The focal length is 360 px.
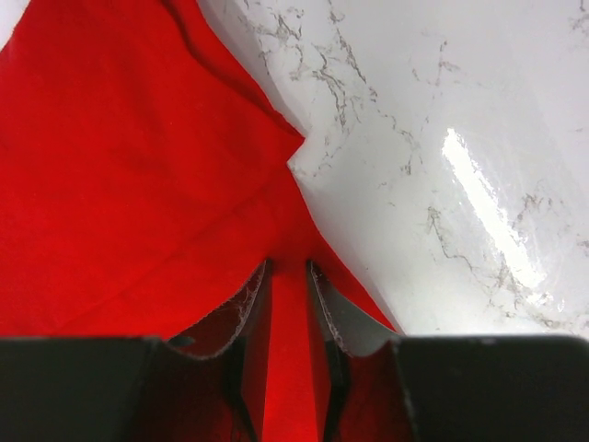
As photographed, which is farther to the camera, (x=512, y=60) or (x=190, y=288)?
(x=190, y=288)

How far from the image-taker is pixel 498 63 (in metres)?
0.111

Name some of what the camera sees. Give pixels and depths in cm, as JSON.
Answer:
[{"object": "red cloth", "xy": [120, 166], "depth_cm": 15.7}]

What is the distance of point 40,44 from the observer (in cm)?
14.6

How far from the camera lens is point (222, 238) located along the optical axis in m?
0.157

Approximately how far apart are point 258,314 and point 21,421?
0.222 ft

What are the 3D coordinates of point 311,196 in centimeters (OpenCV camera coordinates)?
(0.7, -1.0, 14.2)

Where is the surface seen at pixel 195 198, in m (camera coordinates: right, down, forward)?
(-0.041, -0.010, 0.153)

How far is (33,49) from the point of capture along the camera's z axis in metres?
0.147

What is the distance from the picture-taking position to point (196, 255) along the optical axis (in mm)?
163

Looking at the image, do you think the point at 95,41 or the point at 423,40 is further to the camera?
the point at 95,41

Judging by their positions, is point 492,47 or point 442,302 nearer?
point 492,47

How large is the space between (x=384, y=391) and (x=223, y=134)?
0.123 meters

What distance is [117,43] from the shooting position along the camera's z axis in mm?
138

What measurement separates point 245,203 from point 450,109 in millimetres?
84

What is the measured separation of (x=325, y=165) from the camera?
0.449ft

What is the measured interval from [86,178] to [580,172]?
0.194m

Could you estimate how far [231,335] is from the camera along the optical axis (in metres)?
0.078
